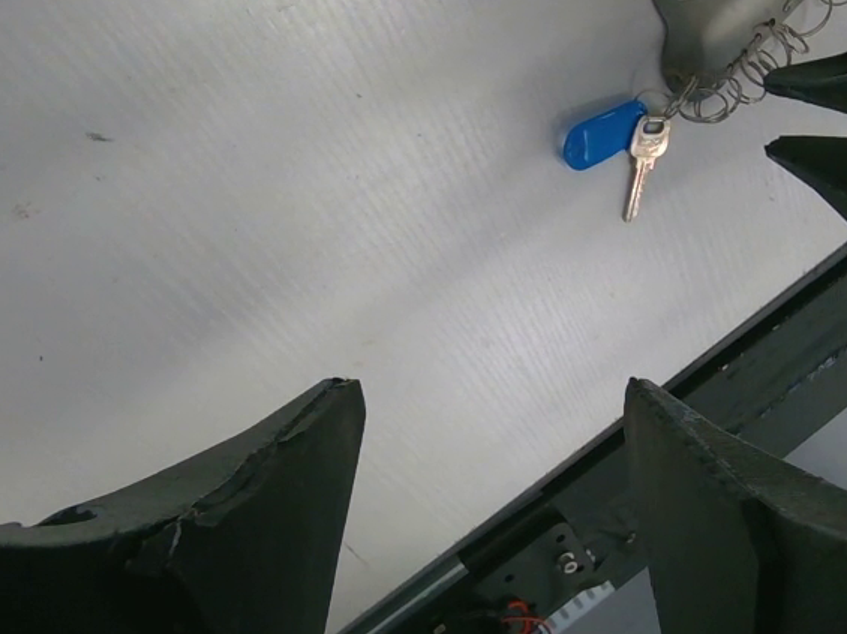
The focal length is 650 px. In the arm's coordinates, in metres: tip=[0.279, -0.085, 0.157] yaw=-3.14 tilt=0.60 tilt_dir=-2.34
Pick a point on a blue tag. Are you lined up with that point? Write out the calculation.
Blue tag: at (601, 135)
Going straight down, the gripper lands at: (344, 218)
Gap right in the picture ≈ 0.114 m
Gap up in the picture ≈ 0.026 m
Picture right, in the arm's axes = (cos(yaw), sin(yaw)) = (cos(-3.14), sin(-3.14)) = (-1.000, -0.002)
Picture up, in the arm's axes = (-sin(yaw), cos(yaw)) = (0.002, -1.000)
Move = gap right * picture right + gap up * picture up = 0.114 * (-1.000, -0.002) + 0.026 * (0.002, -1.000) = (-0.114, -0.026) m
Goal = tip + move = (0.279, -0.085) + (-0.114, -0.026) = (0.165, -0.111) m
Distance to move = sqrt((-0.114)^2 + (-0.026)^2) = 0.117 m
Lined up (within 0.02 m)? 0.117 >= 0.02, so no
